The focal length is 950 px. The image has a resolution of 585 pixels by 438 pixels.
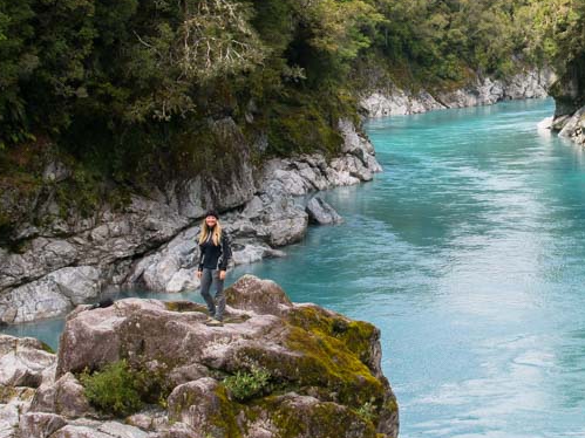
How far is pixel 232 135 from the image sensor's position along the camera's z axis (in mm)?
33848

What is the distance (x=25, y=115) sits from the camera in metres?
26.4

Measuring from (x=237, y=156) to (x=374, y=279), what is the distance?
27.2 ft

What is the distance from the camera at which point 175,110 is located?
98.8 feet

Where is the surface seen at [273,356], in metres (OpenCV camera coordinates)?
(-0.18, 1.49, 10.69)

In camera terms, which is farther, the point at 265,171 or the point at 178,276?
the point at 265,171

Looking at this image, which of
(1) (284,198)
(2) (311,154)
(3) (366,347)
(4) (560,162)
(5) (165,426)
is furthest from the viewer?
(4) (560,162)

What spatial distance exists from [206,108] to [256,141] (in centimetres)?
573

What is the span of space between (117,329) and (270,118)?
29647mm

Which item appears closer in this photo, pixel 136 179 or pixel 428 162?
pixel 136 179

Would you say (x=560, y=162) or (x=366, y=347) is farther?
(x=560, y=162)

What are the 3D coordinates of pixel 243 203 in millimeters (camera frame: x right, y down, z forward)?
(-1622, -564, 33192)

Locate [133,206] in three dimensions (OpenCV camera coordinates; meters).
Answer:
(-4.58, -0.40, 29.05)

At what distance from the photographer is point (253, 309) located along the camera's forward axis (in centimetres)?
1258

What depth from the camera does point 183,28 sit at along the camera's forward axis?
2832cm

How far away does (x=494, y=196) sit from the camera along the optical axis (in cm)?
4104

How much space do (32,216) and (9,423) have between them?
16174 millimetres

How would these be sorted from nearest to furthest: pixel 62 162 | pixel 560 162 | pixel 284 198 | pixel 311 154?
pixel 62 162
pixel 284 198
pixel 311 154
pixel 560 162

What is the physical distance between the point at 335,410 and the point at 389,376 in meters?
9.81

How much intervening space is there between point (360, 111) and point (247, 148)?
1076 inches

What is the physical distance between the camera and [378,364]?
43.0ft

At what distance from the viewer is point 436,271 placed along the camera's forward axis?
2833 centimetres

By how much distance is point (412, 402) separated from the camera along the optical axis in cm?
1844
